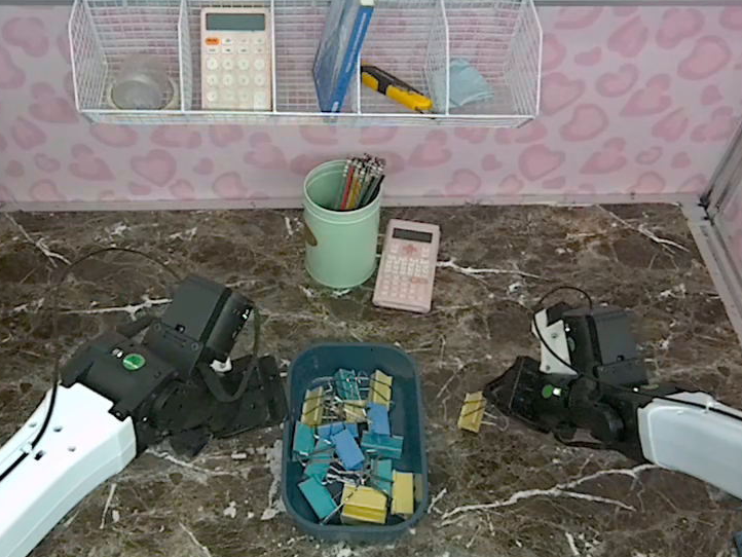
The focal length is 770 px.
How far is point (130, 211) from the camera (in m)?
1.233
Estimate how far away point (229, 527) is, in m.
0.901
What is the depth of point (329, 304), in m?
1.110
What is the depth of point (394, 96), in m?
0.983
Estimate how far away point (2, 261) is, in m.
1.166
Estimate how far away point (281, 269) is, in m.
1.155
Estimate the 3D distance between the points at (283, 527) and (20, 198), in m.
0.716
